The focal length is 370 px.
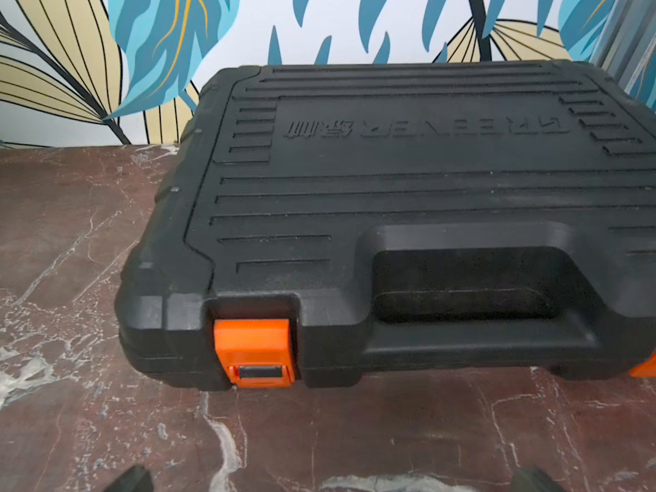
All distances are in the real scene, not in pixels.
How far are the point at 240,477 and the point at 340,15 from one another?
1.247ft

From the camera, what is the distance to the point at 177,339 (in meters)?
0.17

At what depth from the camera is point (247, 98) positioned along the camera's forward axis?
1.019ft

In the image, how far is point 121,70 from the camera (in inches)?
15.84

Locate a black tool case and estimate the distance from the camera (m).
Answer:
(440, 204), 0.219 m

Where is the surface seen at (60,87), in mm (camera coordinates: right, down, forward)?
(-286, -156, 410)

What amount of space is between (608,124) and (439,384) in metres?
0.22

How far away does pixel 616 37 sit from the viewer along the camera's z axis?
0.38 meters

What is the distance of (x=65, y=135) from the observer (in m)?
0.44

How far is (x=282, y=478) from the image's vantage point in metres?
0.19

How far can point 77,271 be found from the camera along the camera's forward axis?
29.3 cm

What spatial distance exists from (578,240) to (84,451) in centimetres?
29.2

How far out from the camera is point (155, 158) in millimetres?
396

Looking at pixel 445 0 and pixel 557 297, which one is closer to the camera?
pixel 557 297

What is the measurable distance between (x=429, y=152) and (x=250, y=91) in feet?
0.53

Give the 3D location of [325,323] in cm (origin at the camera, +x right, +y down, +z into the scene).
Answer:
(-0.1, 3.4, 17.3)

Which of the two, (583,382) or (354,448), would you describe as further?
(583,382)

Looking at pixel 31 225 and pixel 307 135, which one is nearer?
pixel 307 135
